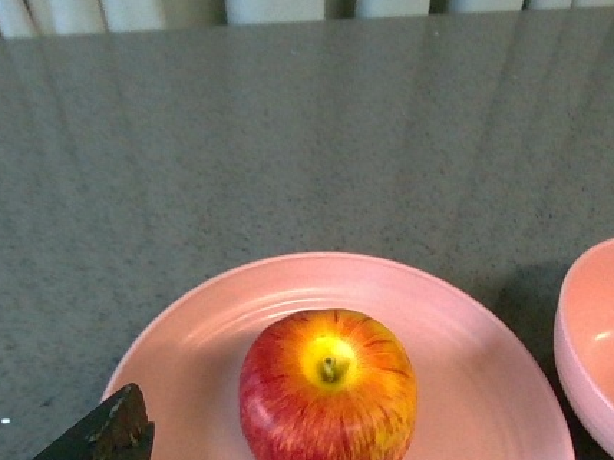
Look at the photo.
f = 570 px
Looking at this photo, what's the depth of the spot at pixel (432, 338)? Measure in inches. Looks like 11.2 in.
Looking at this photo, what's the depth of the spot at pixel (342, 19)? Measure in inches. Looks like 23.4 in.
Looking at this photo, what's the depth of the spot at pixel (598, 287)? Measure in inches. Looks like 11.0 in.
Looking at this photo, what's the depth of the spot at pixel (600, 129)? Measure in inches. Looks like 18.2 in.
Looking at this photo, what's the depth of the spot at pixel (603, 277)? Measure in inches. Looks like 11.0 in.
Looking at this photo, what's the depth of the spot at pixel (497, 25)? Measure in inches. Looks like 23.7 in.
